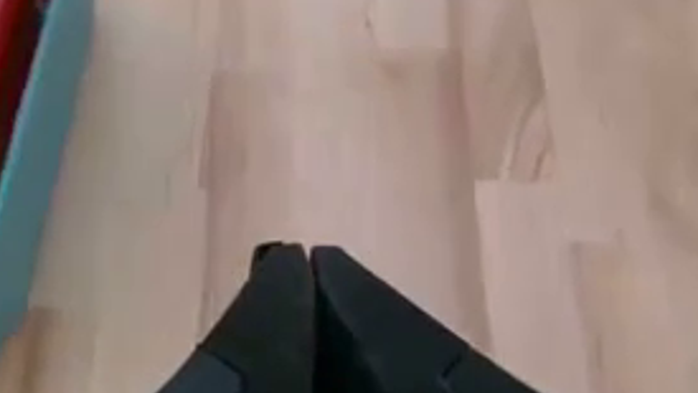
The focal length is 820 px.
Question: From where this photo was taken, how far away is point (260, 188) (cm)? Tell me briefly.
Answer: Close to 42.0 cm.

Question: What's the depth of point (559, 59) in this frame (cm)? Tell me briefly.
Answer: The camera is 48.4 cm from point (559, 59).

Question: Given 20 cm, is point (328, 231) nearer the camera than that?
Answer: No.

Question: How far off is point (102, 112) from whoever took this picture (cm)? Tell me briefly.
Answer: Somewhere near 42.4 cm.

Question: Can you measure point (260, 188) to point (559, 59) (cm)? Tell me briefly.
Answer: About 19.2 cm, straight-line.

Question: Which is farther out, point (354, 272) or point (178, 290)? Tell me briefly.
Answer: It's point (178, 290).

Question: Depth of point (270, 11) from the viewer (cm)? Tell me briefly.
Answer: Maybe 47.0 cm.

